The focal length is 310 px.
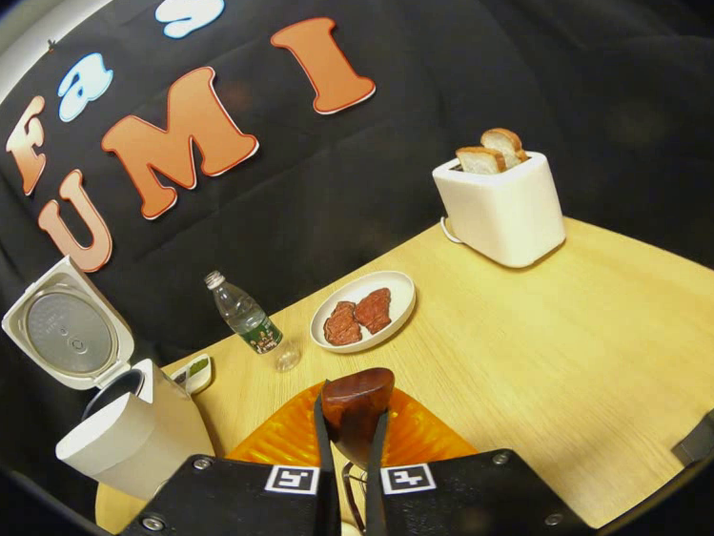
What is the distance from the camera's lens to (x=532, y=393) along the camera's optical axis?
255 millimetres

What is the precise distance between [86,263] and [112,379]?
1.731ft

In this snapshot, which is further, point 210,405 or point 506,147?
point 210,405

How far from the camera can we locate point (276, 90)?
0.60 meters

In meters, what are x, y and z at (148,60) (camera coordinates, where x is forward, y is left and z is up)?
(0.480, 0.552, 0.607)

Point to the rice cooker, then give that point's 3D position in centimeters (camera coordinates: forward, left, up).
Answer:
[134, 442], at (22.2, 24.6, -23.1)

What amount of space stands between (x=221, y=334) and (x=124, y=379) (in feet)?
1.46

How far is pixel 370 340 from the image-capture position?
45.1 centimetres

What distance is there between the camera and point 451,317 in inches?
17.15

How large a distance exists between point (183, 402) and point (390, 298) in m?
0.42

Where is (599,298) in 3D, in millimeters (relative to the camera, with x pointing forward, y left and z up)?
(295, -302, -51)

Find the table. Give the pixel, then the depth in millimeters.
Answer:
[592,356], 243 millimeters

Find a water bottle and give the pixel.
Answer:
(244,318)

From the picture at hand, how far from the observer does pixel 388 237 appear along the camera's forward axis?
31.54 inches

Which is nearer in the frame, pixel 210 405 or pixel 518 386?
pixel 518 386

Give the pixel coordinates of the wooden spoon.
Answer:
(358, 399)

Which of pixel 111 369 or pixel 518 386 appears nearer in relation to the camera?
pixel 518 386

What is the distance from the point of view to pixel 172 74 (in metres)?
0.52

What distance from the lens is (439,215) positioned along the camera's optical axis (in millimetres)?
799

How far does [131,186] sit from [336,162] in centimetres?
55.2

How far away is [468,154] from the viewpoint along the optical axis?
42.1 cm
